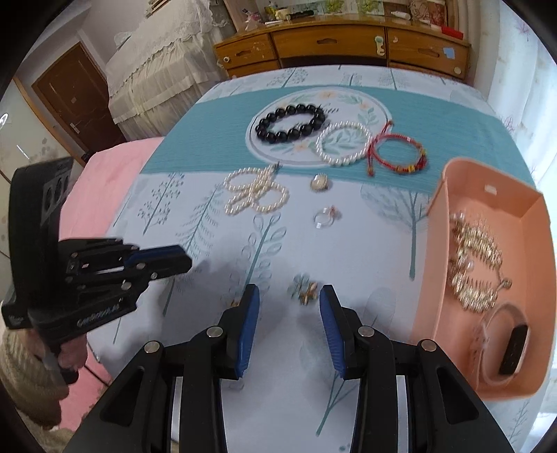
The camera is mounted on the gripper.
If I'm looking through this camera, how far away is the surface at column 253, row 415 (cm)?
The depth is 12.5 centimetres.
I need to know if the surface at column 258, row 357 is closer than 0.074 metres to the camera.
no
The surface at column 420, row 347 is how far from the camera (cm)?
The camera is 6.4 centimetres from the surface at column 420, row 347.
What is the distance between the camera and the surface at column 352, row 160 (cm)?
The camera is 20.3 centimetres from the surface at column 352, row 160.
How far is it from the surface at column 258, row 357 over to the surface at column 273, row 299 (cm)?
Looks like 4.9 centimetres.
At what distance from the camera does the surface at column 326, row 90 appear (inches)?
The surface at column 326, row 90 sits about 11.5 inches away.
